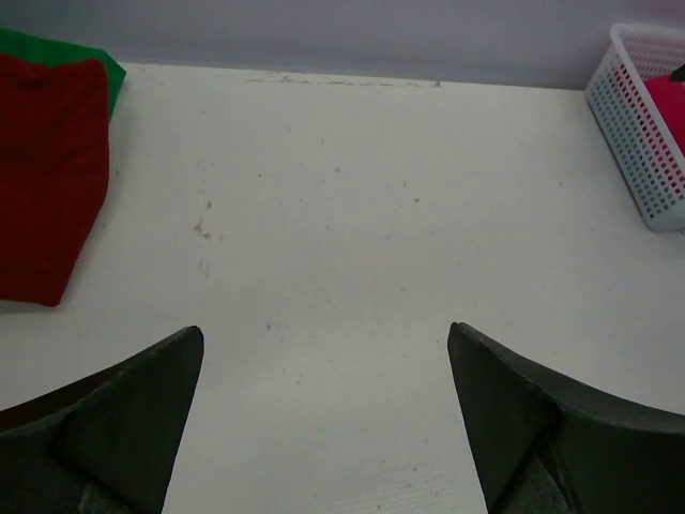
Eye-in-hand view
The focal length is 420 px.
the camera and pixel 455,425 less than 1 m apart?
Yes.
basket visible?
Yes.
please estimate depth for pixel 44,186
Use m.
Approx. 0.382 m.
